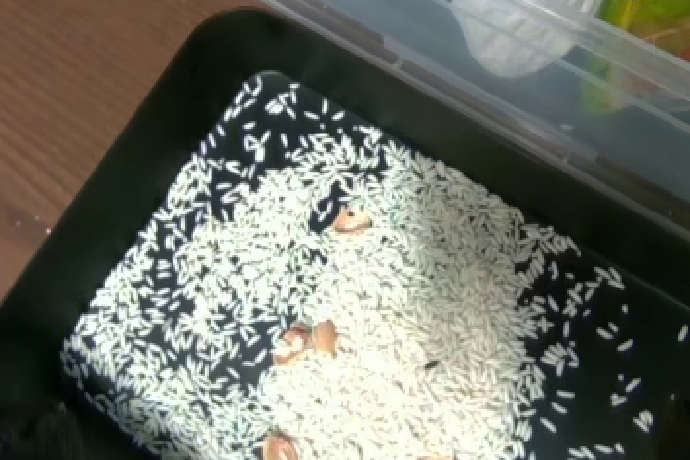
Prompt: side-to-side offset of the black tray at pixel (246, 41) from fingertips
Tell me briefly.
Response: I'd say 0.049 meters left.

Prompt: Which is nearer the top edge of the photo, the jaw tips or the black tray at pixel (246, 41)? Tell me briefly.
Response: The black tray at pixel (246, 41) is nearer the top of the photo than the jaw tips.

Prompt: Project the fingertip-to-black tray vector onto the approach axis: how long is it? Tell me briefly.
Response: Around 0.205 meters to go.

